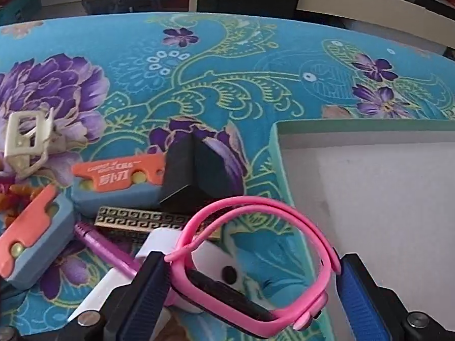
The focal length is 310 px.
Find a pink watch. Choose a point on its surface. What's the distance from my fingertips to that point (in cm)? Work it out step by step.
Where the fingertips would meet: at (250, 255), depth ~ 13.1 cm
Pink watch: at (209, 294), depth ~ 10.7 cm
Ahead = object depth - fingertip depth = 10.7 - 13.1 = -2.4 cm
Right of the fingertips ~ -1.5 cm
Down from the fingertips ~ 0.9 cm
Total distance = sqrt(ahead**2 + right**2 + down**2) = sqrt((-2.4)**2 + (-1.5)**2 + 0.9**2) = 3.0 cm
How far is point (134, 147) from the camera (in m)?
0.24
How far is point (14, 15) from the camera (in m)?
1.03
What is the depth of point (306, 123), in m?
0.24
